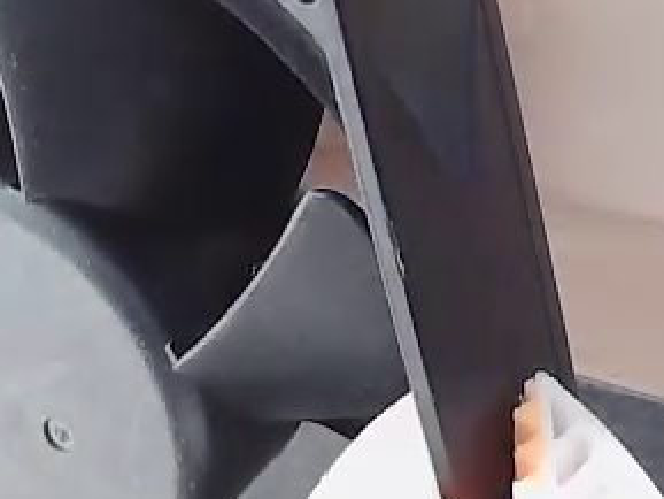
How far does the surface at 483,401 sit from the surface at 453,325? Use mm. 10 millimetres
How far does the surface at 584,258 sit from the surface at 610,424? Use mm. 41 millimetres
How far does the surface at 593,456 sit from the surface at 83,185? Use mm. 64 millimetres
Give me the range from the camera to the surface at 83,185. Use mm. 142 millimetres
How much distance separates the camera from the surface at 610,424? Use mm. 257 millimetres
What's the depth of the surface at 453,325 in this frame? Use mm. 128 millimetres
